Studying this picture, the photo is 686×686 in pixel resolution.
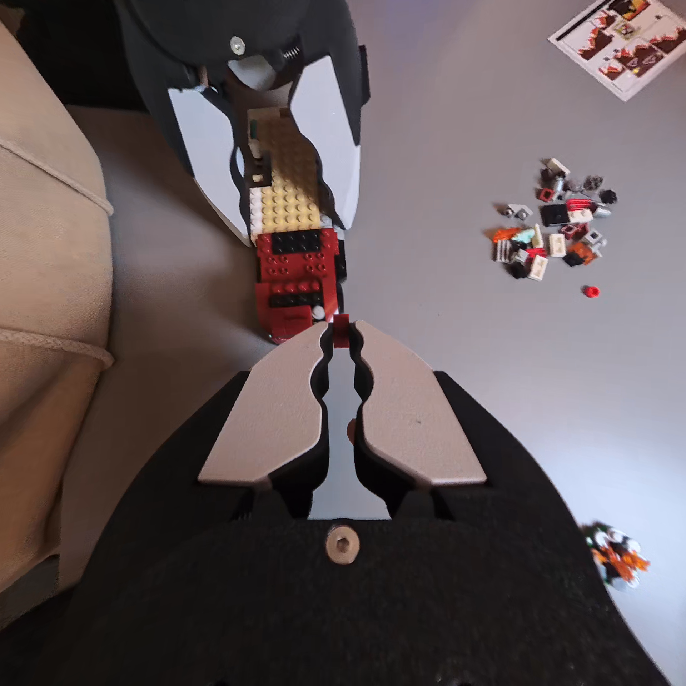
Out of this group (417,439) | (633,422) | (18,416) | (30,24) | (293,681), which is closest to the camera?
(293,681)

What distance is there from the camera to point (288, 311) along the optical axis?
16.9 cm

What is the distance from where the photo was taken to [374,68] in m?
0.243

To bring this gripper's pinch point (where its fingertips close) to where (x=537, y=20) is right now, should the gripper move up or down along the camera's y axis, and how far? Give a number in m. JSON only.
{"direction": "up", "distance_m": 0.269}

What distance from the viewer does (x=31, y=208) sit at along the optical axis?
0.161 metres

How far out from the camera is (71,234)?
0.582 feet

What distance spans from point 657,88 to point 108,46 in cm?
44.2

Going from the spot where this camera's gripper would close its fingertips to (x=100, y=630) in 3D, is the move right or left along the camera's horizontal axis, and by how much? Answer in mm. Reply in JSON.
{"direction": "left", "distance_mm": 34}

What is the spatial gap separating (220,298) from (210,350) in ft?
0.128

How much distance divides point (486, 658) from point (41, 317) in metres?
0.228

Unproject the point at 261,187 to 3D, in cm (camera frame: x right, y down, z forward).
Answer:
(-6.3, -12.0, 22.1)

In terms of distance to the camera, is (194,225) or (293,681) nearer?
(293,681)

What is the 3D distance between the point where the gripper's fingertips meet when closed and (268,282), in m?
0.070

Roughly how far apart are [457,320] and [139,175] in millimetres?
274

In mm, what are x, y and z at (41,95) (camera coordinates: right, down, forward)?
(-187, -153, 178)

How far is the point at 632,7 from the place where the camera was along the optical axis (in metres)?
0.247

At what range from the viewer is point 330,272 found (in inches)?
7.29

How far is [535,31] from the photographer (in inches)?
9.64

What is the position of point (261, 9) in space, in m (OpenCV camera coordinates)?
(-0.034, -0.139, 0.120)

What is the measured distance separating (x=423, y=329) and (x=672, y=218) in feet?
0.673

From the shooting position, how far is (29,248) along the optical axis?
15.8 cm

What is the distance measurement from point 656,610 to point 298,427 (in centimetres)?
26.0

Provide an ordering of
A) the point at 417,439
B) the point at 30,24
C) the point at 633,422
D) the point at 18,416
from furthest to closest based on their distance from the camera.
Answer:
1. the point at 30,24
2. the point at 633,422
3. the point at 18,416
4. the point at 417,439

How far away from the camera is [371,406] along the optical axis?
0.082 meters

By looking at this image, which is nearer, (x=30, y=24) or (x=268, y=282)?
(x=268, y=282)

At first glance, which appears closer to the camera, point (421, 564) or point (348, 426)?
point (421, 564)

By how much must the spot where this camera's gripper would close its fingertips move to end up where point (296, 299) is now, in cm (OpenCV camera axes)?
(-2.8, -1.7, 2.7)
